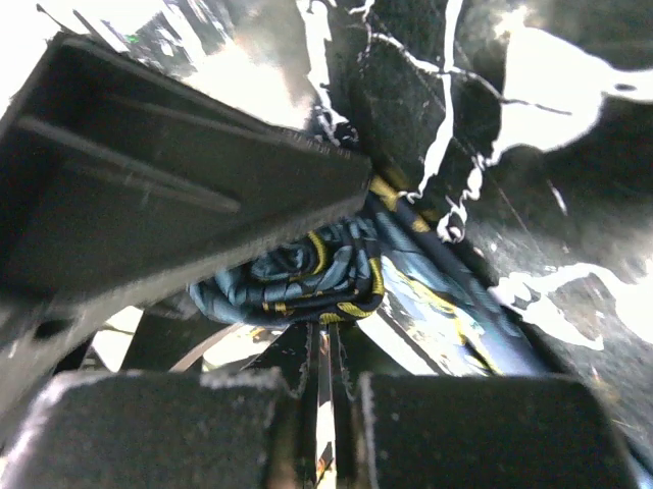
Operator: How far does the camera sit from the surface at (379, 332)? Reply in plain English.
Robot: Maybe 394 mm.
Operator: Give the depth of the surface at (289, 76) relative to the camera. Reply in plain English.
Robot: It's 111 mm away.
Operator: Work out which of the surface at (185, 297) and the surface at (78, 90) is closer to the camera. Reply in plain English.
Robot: It looks like the surface at (78, 90) is nearer.
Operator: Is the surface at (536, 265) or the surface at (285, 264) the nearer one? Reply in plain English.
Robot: I'd say the surface at (536, 265).
